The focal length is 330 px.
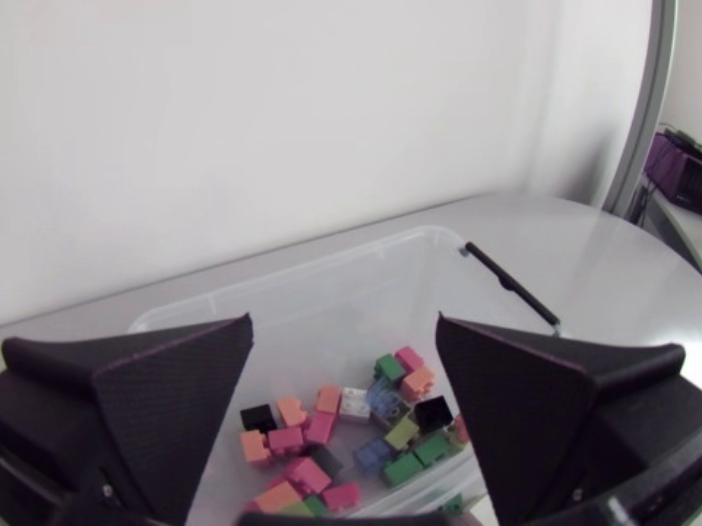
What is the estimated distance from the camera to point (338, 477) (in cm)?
27.7

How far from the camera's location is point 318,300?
10.59 inches

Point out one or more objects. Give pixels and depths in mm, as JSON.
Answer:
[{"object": "container", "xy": [326, 262], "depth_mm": 259}]

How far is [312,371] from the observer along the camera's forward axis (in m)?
0.320

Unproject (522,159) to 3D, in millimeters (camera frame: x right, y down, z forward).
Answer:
(442, -256, 738)

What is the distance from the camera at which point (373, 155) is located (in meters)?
0.536

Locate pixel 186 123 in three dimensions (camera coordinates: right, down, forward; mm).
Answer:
(-215, -179, 366)

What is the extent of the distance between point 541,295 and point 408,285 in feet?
0.975

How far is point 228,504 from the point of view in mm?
246

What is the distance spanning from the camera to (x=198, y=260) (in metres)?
0.502

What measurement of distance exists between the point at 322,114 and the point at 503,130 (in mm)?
438

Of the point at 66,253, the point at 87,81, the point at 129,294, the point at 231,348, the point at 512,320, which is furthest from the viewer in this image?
the point at 129,294

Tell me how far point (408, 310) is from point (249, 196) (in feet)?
0.974

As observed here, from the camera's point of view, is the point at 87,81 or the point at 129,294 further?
the point at 129,294

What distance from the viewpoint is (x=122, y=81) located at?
0.288m

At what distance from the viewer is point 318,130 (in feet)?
1.519

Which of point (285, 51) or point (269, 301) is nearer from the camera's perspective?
point (269, 301)

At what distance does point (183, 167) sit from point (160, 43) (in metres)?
0.176
